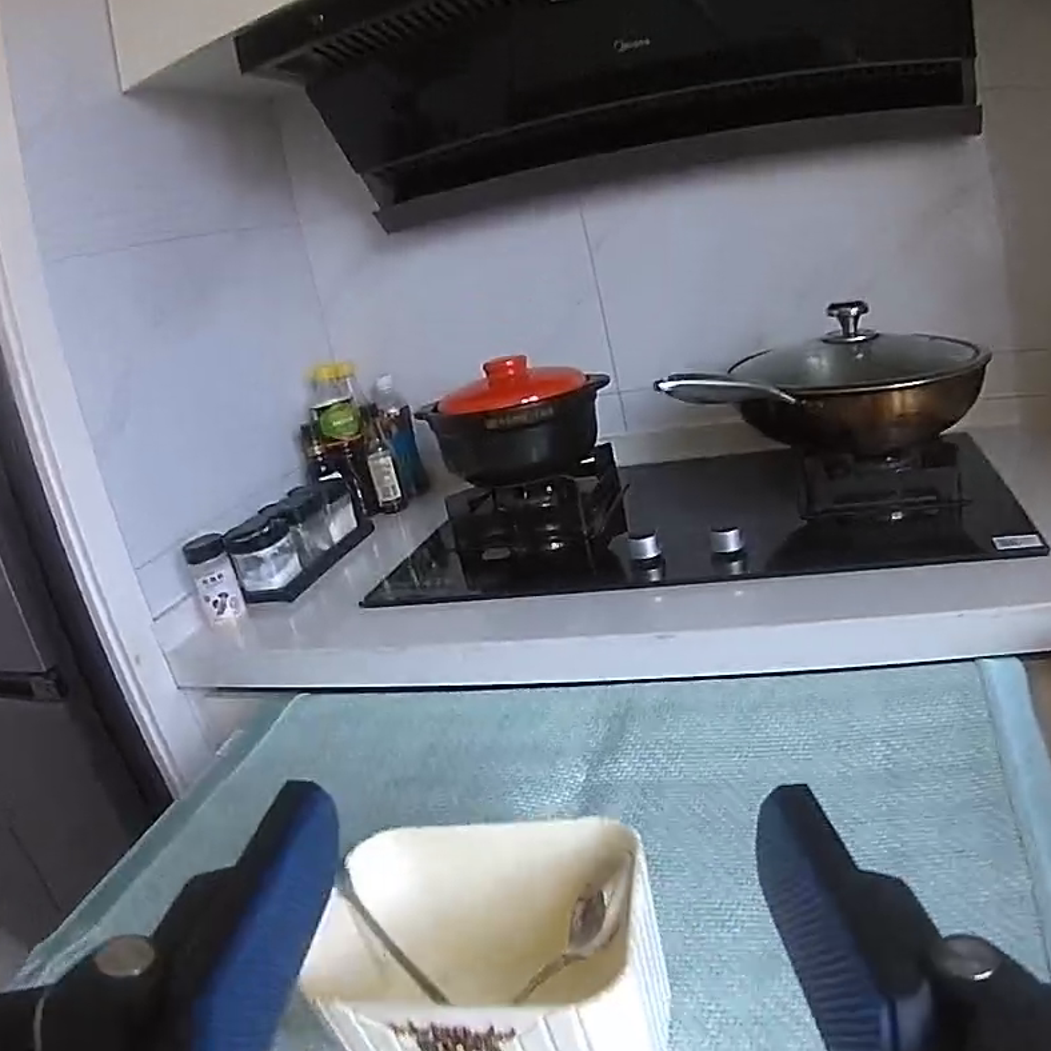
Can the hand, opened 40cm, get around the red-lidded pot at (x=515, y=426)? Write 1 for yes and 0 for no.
1
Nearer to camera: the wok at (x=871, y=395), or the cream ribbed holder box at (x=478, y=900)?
The cream ribbed holder box.
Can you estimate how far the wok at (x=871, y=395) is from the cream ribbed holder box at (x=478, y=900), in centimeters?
62.3cm.
